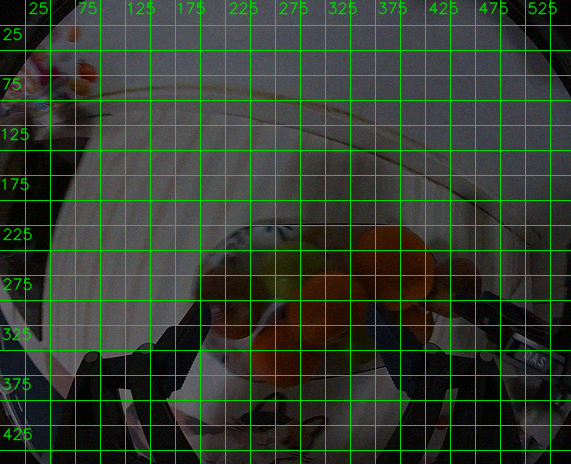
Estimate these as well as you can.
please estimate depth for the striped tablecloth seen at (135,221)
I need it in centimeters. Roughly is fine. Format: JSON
{"answer_cm": 23}
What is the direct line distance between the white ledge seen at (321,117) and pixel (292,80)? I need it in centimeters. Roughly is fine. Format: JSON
{"answer_cm": 6}
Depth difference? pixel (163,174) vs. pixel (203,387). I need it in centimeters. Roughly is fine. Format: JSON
{"answer_cm": 4}
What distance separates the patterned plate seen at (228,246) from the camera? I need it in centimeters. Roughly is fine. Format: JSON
{"answer_cm": 21}
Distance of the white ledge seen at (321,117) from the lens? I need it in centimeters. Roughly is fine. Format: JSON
{"answer_cm": 23}
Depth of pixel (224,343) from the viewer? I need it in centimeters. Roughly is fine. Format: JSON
{"answer_cm": 19}
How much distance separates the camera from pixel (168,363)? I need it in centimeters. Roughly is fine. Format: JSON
{"answer_cm": 6}
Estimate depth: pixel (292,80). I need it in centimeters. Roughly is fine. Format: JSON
{"answer_cm": 20}
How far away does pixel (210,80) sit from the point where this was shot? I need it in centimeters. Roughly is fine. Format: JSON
{"answer_cm": 21}
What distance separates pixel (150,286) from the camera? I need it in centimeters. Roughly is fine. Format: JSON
{"answer_cm": 21}
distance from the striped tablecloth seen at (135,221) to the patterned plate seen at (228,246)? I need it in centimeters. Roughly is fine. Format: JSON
{"answer_cm": 14}
